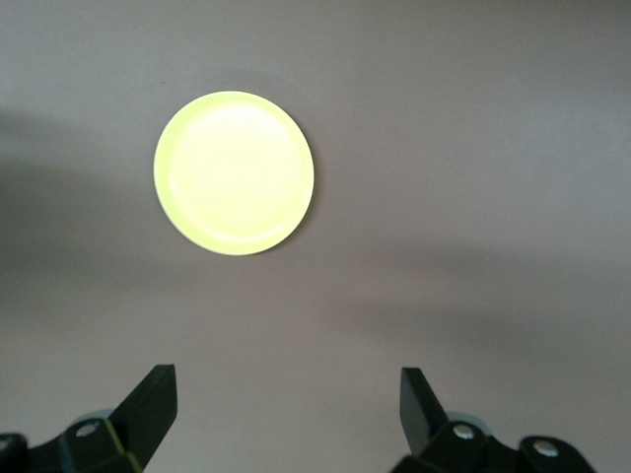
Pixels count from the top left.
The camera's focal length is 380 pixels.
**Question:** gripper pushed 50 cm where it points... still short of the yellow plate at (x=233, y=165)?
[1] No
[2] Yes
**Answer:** 1

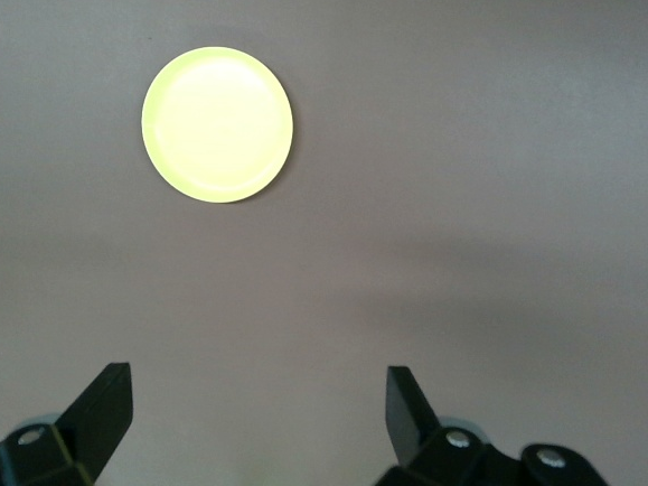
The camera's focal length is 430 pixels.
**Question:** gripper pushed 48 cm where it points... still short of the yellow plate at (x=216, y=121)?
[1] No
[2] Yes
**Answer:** 1

